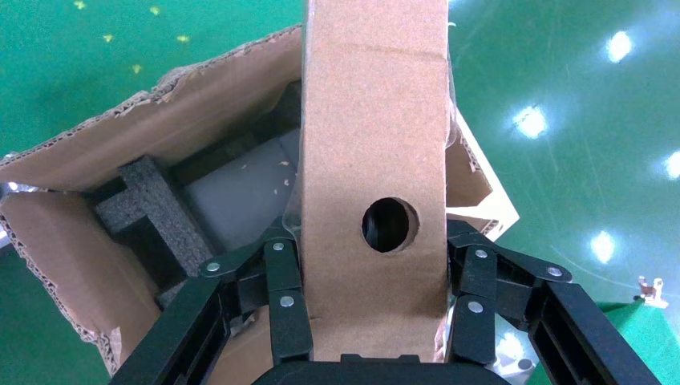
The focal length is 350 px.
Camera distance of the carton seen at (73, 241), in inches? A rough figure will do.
15 in
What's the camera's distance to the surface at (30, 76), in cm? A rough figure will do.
47 cm
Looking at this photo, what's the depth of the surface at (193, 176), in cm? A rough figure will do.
59 cm
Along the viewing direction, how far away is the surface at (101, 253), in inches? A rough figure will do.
16 in
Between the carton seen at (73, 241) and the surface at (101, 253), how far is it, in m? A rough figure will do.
0.04 m
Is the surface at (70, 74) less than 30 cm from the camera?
no
